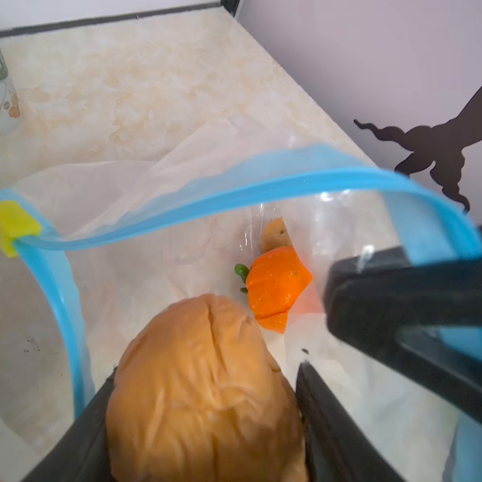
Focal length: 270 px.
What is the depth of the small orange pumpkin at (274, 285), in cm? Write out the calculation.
Actual size ≈ 4.9 cm
Endpoints: (249, 271), (297, 298)
Size in pixels = √((297 - 249)² + (298 - 271)²) = 55 px
Depth = focal length · actual size / size in pixels = 270 · 4.9 / 55 = 24.1 cm
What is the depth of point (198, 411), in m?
0.064
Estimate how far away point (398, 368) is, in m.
0.068
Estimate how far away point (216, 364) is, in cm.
6.7
